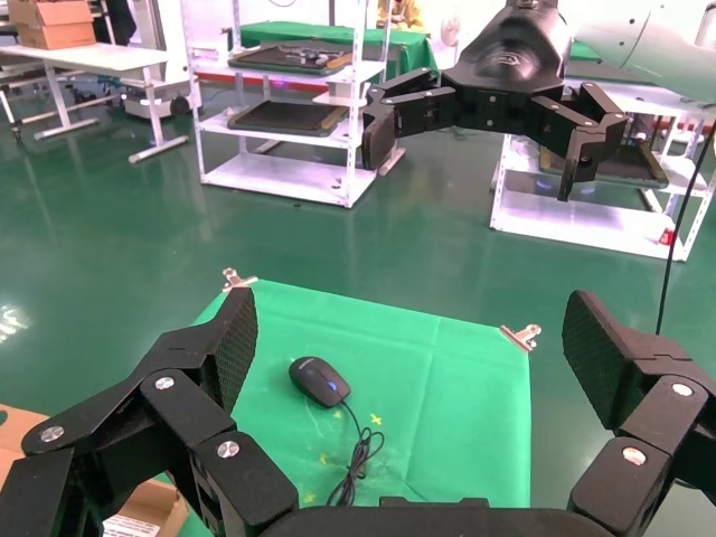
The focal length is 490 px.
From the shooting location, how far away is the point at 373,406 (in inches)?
28.89

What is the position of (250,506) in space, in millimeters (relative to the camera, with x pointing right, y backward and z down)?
(-17, -76, 37)

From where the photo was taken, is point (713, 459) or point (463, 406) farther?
point (463, 406)

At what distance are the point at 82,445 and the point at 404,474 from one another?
0.61 m

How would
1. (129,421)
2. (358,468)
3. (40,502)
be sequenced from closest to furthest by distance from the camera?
1. (40,502)
2. (129,421)
3. (358,468)

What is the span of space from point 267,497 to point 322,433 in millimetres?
644

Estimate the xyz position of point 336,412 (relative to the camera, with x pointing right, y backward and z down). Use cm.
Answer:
(-3.2, -72.3, 21.4)

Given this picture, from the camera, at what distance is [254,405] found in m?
0.73

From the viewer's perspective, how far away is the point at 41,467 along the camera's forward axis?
8.7cm

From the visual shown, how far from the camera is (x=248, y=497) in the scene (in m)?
0.08

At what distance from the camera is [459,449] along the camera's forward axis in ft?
2.22

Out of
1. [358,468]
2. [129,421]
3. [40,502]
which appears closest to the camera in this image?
[40,502]

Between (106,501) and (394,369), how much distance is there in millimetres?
718

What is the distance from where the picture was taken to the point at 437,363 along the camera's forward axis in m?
0.82

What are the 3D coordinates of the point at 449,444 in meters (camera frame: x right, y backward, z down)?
(0.130, -0.682, 0.251)

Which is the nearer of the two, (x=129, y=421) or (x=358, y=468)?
(x=129, y=421)

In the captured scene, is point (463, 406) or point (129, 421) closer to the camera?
point (129, 421)

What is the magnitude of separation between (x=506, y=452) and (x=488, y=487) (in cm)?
6.6

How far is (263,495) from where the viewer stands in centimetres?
7.8

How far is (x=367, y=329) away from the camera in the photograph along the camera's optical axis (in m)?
0.88

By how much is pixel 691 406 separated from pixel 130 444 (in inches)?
4.52

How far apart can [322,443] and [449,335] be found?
12.54 inches

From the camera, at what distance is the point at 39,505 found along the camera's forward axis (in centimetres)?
7.9
